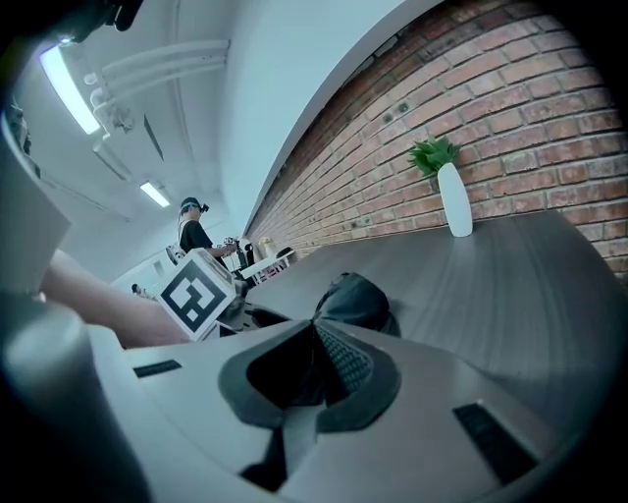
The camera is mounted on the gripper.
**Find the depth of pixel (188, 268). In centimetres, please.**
About 11.4 centimetres.

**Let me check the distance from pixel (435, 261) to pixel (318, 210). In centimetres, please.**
About 79.4 centimetres.

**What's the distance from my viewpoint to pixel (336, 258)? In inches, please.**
About 27.1 inches.

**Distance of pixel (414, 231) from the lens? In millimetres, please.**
About 536 millimetres.

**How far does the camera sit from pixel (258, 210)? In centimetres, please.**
About 209.0 centimetres.

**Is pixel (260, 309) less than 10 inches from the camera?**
Yes.

